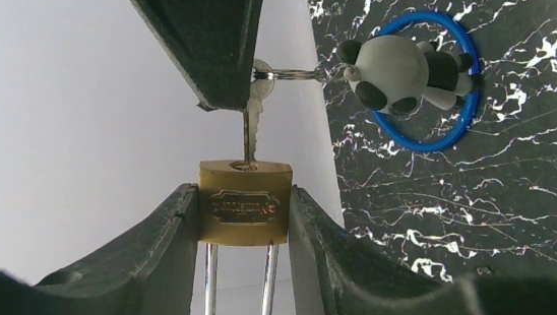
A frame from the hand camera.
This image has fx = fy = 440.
[request] Can you tell how far pixel [209, 53] is from the camera, in cm?
[reply] Depth: 12.1 cm.
[request] what is distance of the key at [248, 127] to the camera
Give it in cm.
[reply] Looks like 13.9 cm.
[request] Which of the two, pixel [493, 48] or pixel [247, 18], is further from the camera?
[reply] The farther one is pixel [493, 48].
[request] Depth reading at pixel [205, 104], in cm?
[reply] Pixel [205, 104] sits about 12.7 cm away.
[request] distance from camera to pixel [487, 204], in cm?
[reply] Close to 49.9 cm.
